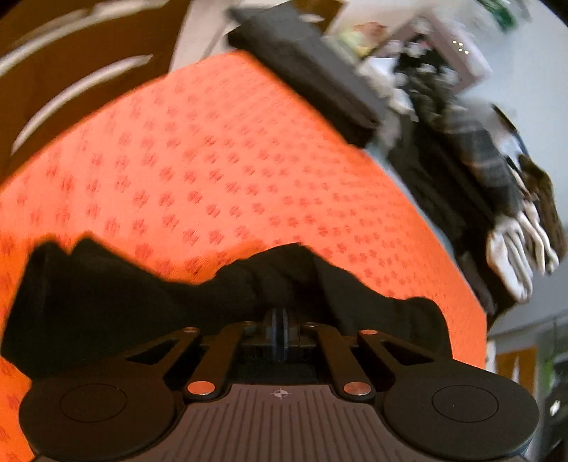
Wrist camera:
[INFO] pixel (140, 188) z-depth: 16 centimeters
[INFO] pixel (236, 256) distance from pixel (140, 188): 9 centimeters
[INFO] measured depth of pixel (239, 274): 15 centimeters
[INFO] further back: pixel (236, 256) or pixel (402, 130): pixel (402, 130)
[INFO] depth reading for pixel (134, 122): 17 centimeters
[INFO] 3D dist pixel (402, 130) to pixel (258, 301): 46 centimeters
